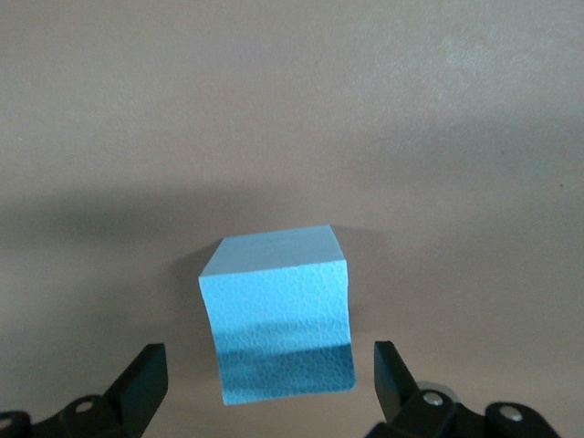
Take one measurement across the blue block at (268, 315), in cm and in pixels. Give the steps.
Real size ≈ 5.4 cm
Edges: (210, 323), (349, 306)
Apparent size = √((349 − 210)² + (323 − 306)²) = 140 px
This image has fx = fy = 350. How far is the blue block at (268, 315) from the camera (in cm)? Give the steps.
Distance from the camera = focal length × real size / apparent size = 350 × 5.4 / 140 = 13.5 cm
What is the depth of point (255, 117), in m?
0.181
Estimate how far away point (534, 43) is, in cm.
17.6
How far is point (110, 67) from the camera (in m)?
0.172
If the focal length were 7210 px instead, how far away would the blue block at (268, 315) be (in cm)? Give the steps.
Distance from the camera = focal length × real size / apparent size = 7210 × 5.4 / 140 = 278.1 cm
